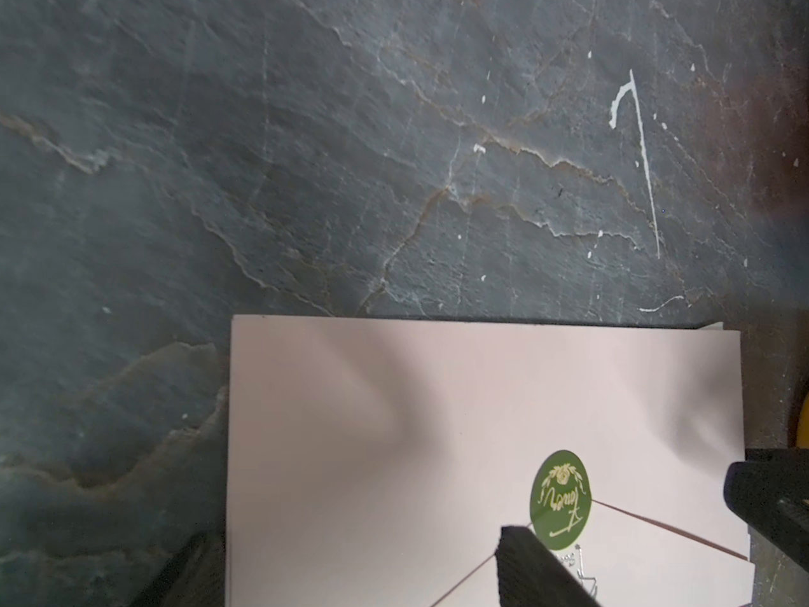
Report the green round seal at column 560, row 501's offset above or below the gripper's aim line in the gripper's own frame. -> Down 1.3 inches.
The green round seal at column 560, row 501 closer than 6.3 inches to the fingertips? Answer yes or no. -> Yes.
